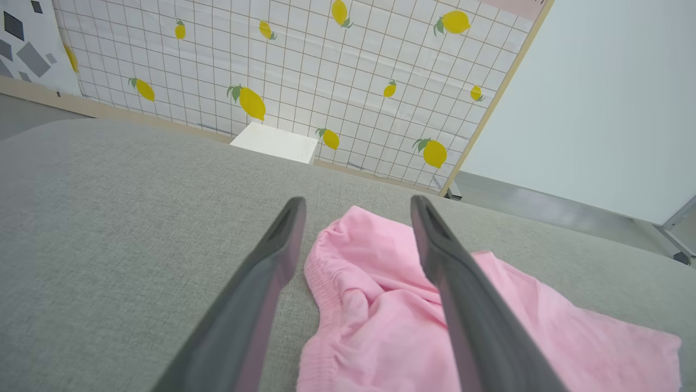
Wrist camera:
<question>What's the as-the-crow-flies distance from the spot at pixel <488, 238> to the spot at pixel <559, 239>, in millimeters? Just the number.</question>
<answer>139</answer>
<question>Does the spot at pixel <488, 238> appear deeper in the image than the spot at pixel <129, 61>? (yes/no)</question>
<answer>No</answer>
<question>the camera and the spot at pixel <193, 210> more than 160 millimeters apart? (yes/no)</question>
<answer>Yes</answer>
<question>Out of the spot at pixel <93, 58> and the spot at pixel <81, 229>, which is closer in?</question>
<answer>spot at pixel <81, 229></answer>
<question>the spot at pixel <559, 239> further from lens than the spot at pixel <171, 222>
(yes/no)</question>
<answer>Yes</answer>
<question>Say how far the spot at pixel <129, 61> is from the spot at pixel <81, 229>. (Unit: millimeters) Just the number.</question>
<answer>816</answer>
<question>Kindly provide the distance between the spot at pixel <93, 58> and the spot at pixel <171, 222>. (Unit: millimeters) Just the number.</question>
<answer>918</answer>
